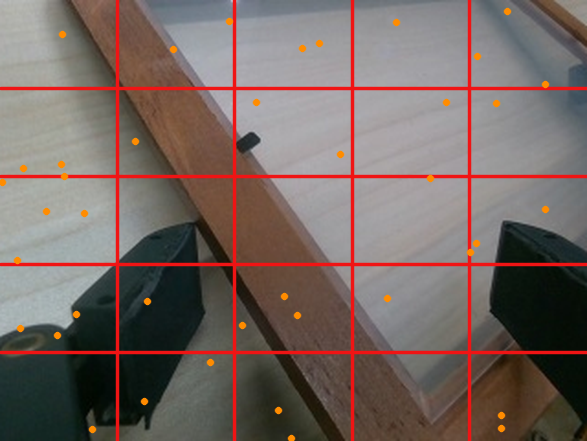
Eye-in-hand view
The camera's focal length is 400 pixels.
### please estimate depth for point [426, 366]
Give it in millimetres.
The depth of point [426, 366] is 133 millimeters.

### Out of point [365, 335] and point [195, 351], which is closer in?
Point [365, 335] and point [195, 351] differ in depth, and the closer of them is point [365, 335].

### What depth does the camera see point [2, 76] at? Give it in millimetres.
The camera sees point [2, 76] at a depth of 121 millimeters.

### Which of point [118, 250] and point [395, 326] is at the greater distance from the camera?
Checking point [118, 250] against point [395, 326], the farther from the camera turns out to be point [395, 326].

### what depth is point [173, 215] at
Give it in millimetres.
The distance from the camera to point [173, 215] is 122 millimeters.

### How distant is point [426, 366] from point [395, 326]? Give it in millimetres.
Point [426, 366] lies at a distance from point [395, 326] of about 17 millimeters.

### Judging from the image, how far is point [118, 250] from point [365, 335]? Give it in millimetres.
Point [365, 335] lies at a distance from point [118, 250] of about 73 millimeters.

